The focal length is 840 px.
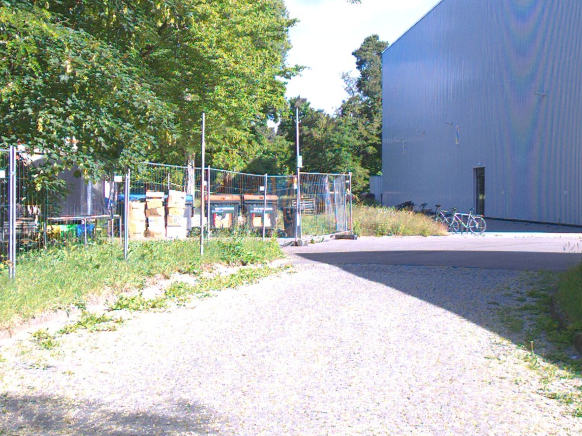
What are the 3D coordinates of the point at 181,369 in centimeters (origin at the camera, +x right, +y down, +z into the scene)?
(-94, 124, 723)

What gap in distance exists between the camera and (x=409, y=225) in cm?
3137

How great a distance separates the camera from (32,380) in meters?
6.79

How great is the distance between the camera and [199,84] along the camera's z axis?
97.6 feet

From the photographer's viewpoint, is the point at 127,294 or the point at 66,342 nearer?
the point at 66,342

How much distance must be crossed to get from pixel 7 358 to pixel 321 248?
1587cm

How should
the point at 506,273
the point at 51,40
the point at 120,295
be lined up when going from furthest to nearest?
the point at 506,273 → the point at 51,40 → the point at 120,295

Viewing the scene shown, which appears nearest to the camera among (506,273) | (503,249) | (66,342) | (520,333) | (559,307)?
(66,342)

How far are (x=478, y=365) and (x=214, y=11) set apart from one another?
1782 cm

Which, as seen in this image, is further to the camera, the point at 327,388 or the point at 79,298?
the point at 79,298

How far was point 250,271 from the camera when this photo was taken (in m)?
16.0

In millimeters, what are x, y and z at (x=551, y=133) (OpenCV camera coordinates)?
(12270, -3808, 40058)

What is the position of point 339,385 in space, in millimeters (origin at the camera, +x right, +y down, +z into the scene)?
(379, 1249, 6665)

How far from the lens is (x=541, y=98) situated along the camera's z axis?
41264 millimetres

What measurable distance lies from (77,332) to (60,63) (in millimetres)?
3831

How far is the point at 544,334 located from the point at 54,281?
243 inches

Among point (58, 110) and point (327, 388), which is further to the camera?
point (58, 110)

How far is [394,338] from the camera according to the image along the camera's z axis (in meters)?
8.81

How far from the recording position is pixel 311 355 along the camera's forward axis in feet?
25.9

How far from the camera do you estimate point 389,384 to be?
682 centimetres

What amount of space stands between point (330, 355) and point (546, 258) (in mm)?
13359

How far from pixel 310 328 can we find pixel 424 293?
146 inches

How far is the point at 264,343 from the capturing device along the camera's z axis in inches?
335
